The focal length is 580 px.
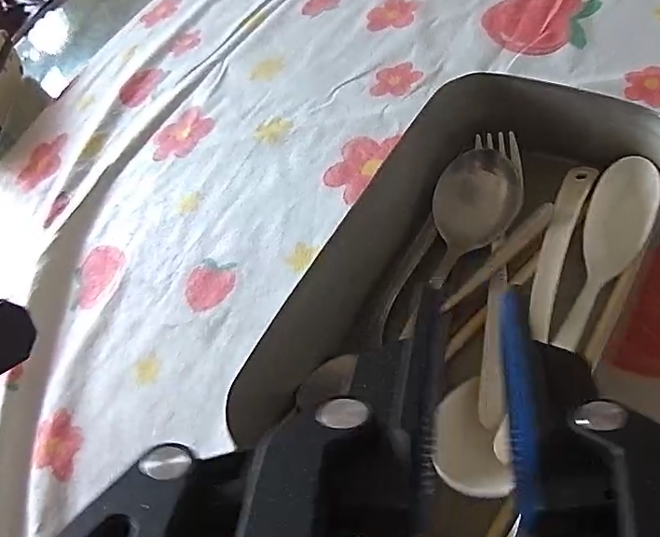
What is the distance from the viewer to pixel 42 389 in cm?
34.3

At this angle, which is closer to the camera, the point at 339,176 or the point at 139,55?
the point at 339,176

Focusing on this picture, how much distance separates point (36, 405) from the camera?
13.30 inches

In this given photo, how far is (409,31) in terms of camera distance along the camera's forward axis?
39.0 cm

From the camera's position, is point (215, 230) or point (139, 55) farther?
point (139, 55)

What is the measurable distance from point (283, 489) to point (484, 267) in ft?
0.67

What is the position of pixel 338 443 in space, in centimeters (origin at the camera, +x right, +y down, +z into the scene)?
(0.0, 2.4, 7.8)

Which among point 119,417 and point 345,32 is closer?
point 119,417

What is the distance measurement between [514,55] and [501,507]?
272mm

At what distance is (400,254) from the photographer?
11.27 inches

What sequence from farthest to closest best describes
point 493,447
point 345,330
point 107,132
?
point 107,132
point 345,330
point 493,447

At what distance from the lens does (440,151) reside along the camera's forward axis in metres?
0.28

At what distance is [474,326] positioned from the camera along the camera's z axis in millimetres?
251

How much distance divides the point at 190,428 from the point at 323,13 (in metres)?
0.34

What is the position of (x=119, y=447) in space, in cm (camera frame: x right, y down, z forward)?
(-12.2, 10.2, 29.9)

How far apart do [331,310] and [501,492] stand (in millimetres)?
109

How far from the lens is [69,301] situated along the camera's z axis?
1.230 ft

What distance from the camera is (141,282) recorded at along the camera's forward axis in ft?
1.17

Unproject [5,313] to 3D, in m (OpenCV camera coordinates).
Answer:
(-0.087, 0.016, 0.136)

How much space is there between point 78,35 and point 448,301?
2.004 ft

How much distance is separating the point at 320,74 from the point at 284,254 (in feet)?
0.50

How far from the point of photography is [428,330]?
105 millimetres

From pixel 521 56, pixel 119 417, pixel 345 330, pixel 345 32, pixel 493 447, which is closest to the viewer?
pixel 493 447
